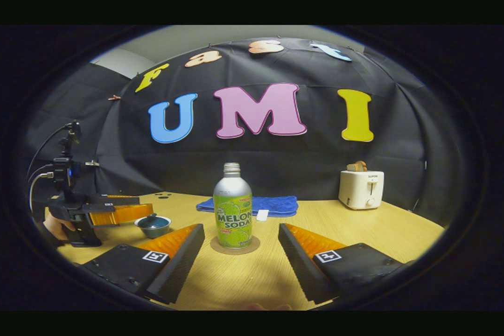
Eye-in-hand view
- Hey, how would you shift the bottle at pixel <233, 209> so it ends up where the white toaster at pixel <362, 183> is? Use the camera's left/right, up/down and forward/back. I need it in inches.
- right by 14.5 inches, up by 0.9 inches, forward by 4.7 inches
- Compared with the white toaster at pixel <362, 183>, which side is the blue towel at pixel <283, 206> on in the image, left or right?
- left
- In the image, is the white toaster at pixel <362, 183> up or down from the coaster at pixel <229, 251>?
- up
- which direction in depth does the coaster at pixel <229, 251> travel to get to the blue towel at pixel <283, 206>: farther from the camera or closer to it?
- farther
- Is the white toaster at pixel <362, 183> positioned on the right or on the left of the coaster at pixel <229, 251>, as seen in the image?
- right
